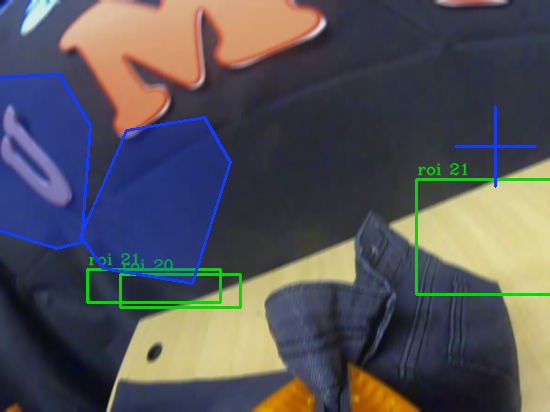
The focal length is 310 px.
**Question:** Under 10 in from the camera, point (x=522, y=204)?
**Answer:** Nope

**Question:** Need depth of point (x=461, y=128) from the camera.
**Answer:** About 14.8 in

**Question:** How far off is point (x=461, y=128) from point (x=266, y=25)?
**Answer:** About 12.8 in

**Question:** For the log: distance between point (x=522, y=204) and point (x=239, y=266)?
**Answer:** About 21.4 in

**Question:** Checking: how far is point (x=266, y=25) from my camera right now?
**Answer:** About 12.5 in

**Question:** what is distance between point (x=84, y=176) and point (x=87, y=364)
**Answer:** About 32.2 in

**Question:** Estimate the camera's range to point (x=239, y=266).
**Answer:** About 23.3 in

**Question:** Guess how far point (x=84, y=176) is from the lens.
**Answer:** About 19.5 in

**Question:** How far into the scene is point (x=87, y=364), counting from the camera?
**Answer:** About 30.7 in

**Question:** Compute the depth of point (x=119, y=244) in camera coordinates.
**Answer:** About 23.7 in

